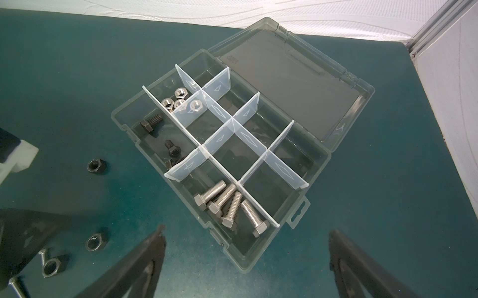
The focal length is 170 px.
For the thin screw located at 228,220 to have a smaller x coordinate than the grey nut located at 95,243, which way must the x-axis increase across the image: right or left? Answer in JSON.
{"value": "left"}
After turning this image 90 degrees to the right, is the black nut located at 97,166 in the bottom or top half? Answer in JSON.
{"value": "top"}
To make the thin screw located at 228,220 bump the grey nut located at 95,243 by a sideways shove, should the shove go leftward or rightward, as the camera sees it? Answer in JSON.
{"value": "leftward"}
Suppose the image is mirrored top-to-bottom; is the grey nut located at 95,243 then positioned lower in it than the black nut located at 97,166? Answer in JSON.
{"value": "no"}
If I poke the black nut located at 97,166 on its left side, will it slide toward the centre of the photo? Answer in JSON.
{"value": "yes"}
